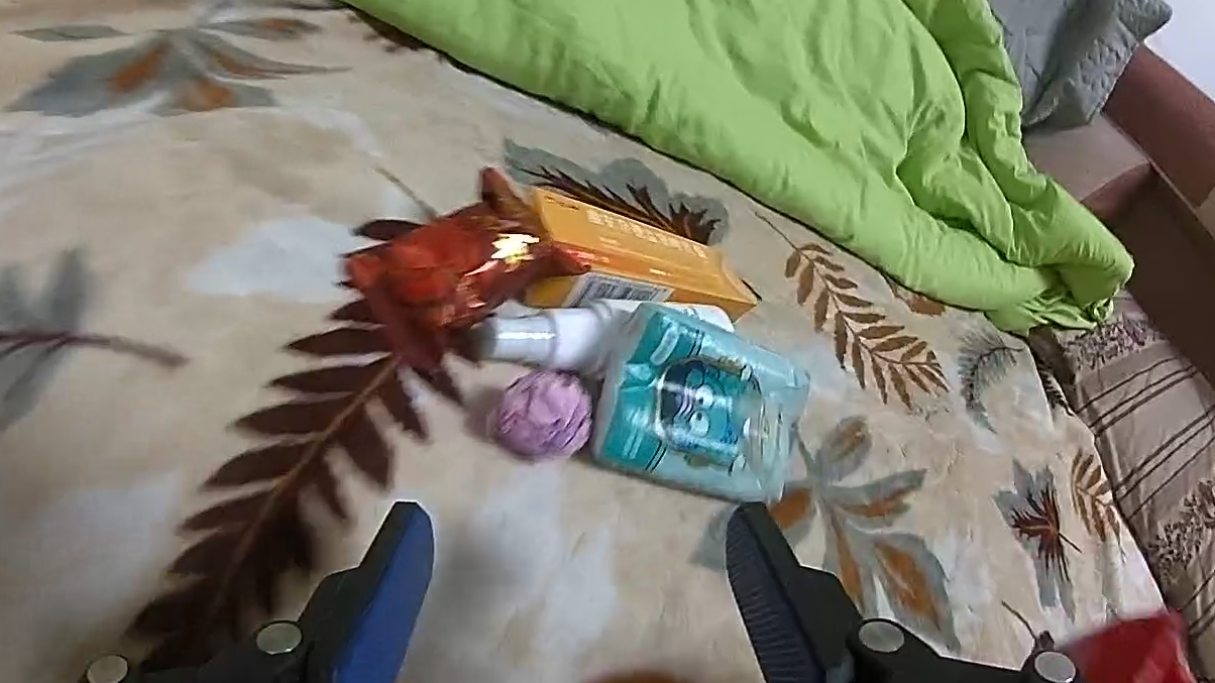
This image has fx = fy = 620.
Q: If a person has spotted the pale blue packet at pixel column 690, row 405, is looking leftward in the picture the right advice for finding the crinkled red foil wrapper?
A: yes
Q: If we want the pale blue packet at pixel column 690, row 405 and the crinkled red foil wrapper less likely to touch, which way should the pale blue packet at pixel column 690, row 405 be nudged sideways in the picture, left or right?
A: right
